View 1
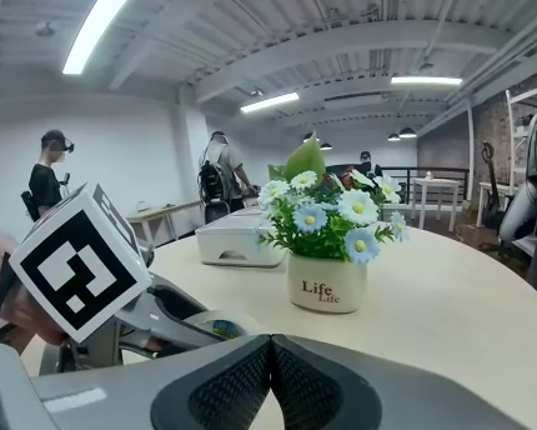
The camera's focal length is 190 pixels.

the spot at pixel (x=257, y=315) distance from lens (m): 0.24
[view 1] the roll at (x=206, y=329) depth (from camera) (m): 0.16
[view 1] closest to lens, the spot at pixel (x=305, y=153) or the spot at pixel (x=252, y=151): spot at pixel (x=305, y=153)
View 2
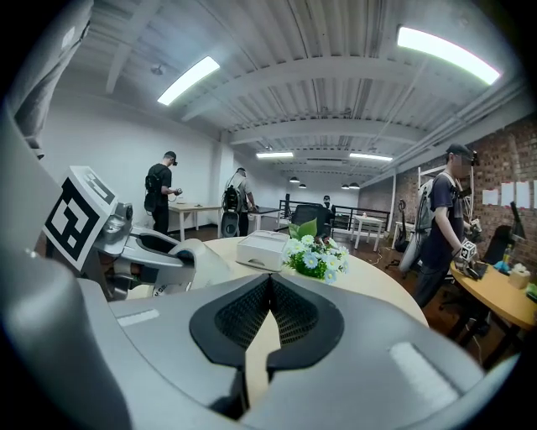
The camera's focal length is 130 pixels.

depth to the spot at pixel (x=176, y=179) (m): 2.47
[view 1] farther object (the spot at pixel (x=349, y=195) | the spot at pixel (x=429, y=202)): spot at pixel (x=429, y=202)
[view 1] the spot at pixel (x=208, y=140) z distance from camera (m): 3.69
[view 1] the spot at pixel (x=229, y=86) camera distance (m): 3.00
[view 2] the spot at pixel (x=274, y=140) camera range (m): 3.93
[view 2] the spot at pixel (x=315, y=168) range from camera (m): 4.87
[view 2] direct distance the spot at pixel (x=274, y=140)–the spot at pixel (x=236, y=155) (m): 1.40
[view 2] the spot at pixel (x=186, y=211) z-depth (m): 1.91
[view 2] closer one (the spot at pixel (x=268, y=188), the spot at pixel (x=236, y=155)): spot at pixel (x=236, y=155)
